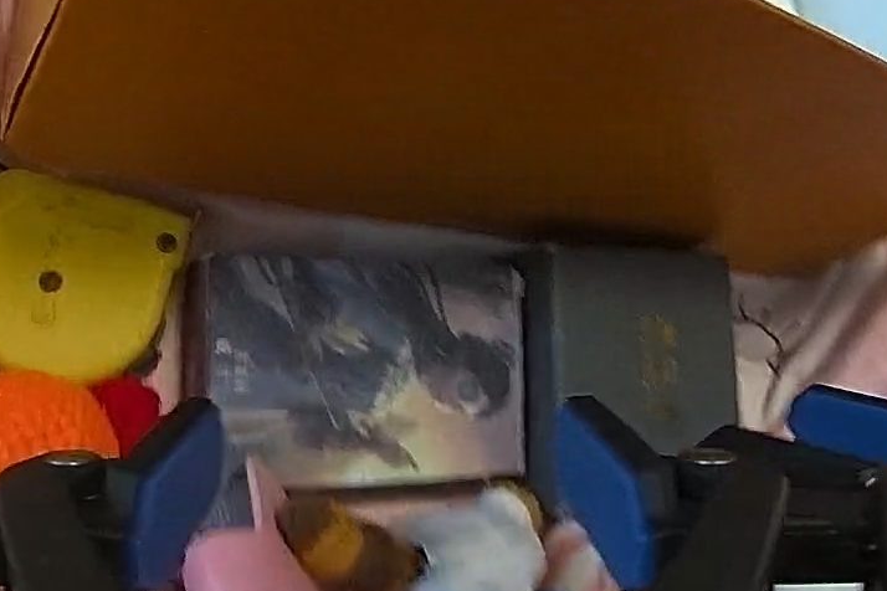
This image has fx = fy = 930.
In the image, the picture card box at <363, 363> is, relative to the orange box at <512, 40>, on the left.
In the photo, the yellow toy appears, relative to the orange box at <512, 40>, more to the left.
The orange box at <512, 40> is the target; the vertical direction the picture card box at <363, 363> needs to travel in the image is up.
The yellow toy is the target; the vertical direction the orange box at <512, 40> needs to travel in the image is down.
